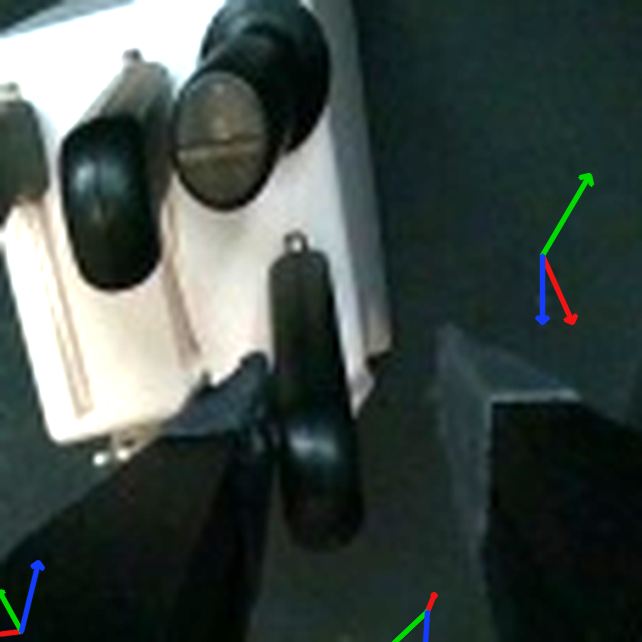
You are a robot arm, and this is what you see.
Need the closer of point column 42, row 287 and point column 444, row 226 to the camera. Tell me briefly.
Point column 42, row 287 is in front.
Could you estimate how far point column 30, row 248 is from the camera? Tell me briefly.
About 181 mm from the camera.
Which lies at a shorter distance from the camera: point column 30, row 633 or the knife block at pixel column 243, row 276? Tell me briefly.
Point column 30, row 633 is closer to the camera.
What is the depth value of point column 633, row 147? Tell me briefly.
It's 291 mm away.
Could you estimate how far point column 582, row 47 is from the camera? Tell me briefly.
Roughly 299 mm.
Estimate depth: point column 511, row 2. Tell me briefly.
It's roughly 306 mm from the lens.
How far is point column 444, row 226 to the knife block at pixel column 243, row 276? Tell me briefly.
The distance is about 132 mm.
